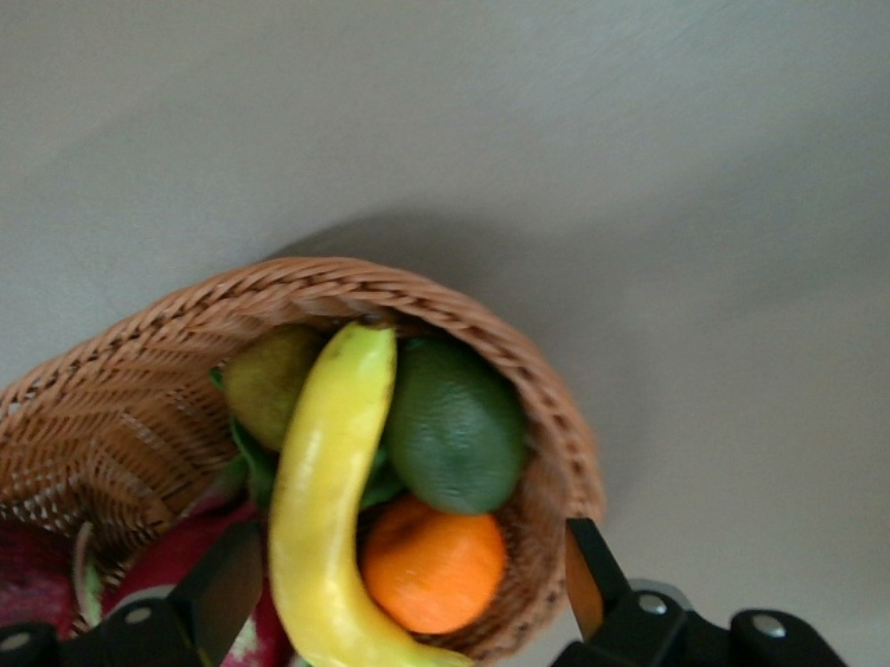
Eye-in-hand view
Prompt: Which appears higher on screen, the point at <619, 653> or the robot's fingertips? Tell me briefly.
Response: In the picture, the robot's fingertips appear higher than the point at <619, 653>.

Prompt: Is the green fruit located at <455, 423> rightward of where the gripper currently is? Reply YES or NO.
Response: YES

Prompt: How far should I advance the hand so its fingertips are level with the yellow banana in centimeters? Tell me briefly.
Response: About 6.0 cm along the axis.

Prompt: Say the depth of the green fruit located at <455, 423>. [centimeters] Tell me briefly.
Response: Its depth is about 22.6 cm.

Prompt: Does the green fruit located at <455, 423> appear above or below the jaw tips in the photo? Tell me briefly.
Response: In the photo, the green fruit located at <455, 423> is above the jaw tips.

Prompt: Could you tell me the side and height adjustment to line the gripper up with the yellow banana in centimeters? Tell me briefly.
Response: 3.8 cm to the left and 7.4 cm down, then it's aligned.

